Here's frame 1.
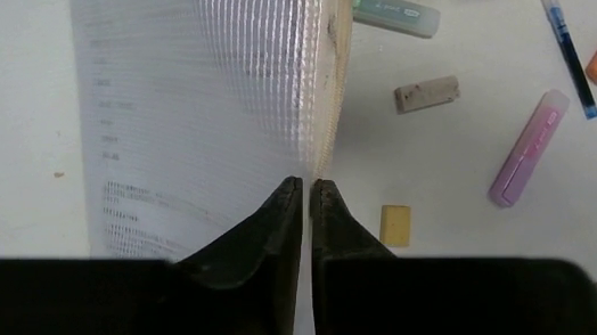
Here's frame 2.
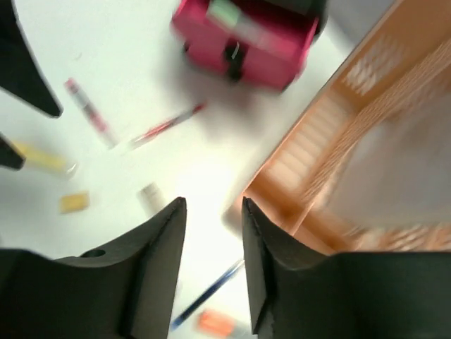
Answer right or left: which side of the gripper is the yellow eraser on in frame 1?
right
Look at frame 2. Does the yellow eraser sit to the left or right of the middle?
left
